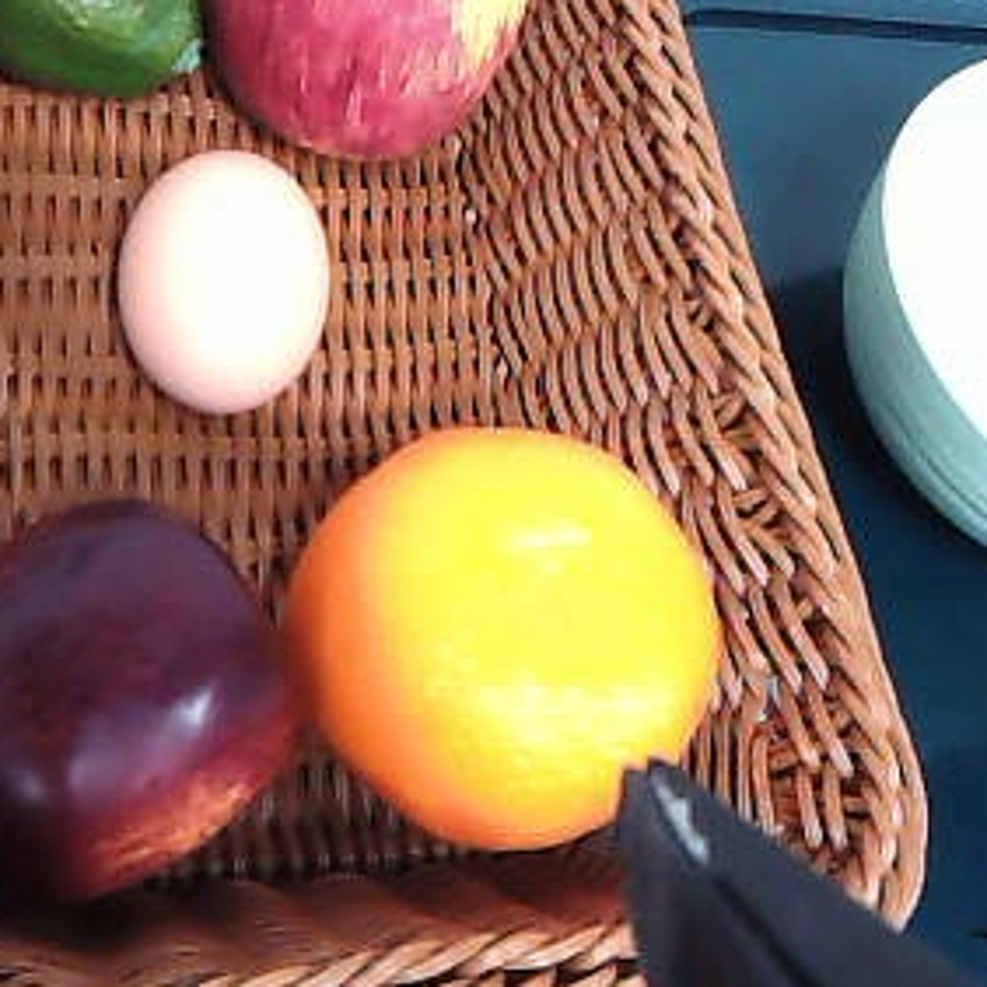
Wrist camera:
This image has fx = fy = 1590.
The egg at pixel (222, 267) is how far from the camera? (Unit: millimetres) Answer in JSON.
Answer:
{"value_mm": 310}
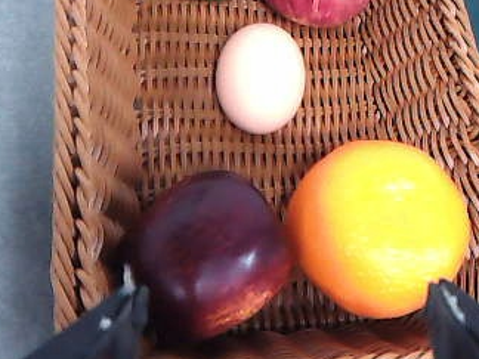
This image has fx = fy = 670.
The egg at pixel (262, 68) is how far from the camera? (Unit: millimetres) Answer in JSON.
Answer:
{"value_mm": 311}
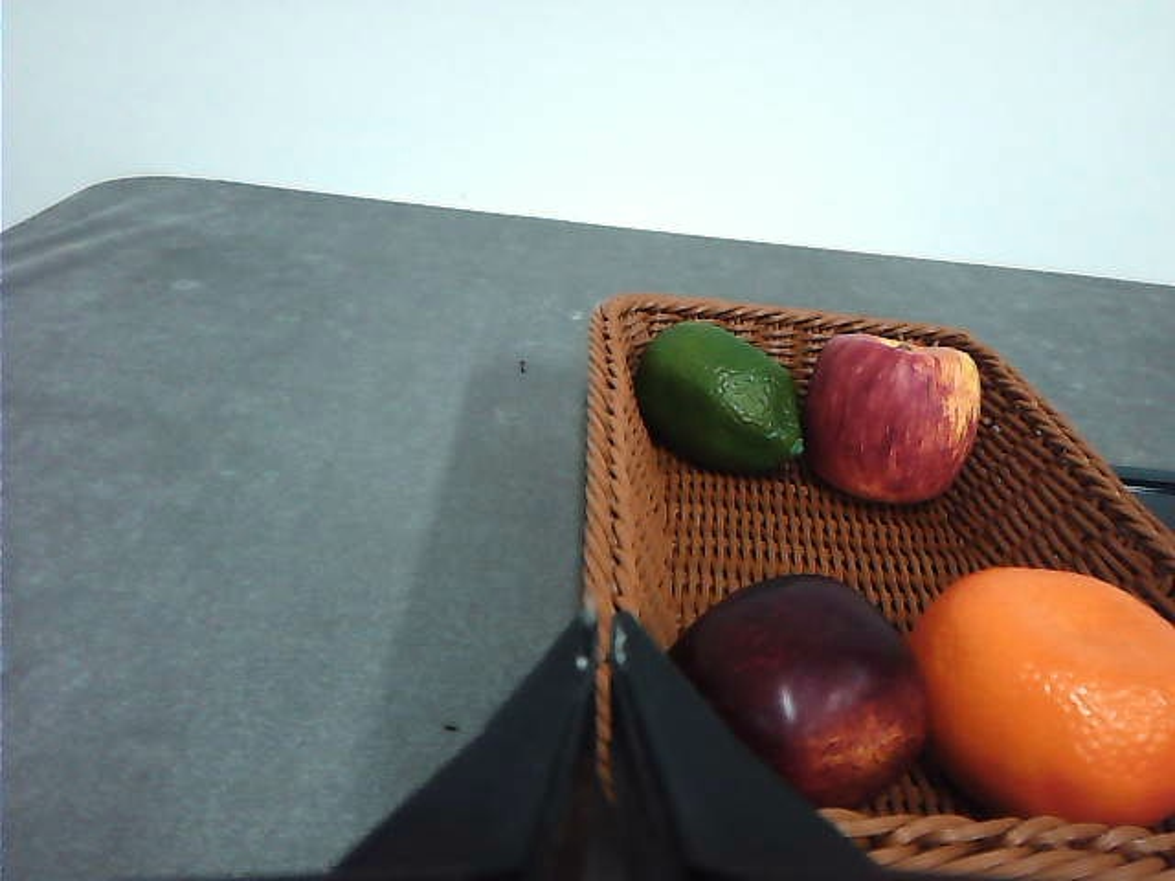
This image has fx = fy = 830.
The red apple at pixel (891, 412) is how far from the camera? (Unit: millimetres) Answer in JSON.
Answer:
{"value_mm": 332}
